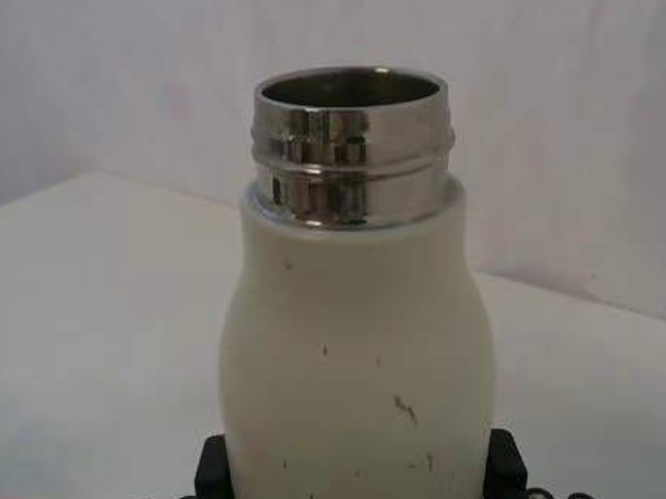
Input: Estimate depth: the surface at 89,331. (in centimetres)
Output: 45.6 centimetres
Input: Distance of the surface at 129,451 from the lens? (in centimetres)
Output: 34.5 centimetres
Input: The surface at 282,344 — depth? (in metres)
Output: 0.131 metres
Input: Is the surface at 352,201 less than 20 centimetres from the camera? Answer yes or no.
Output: Yes
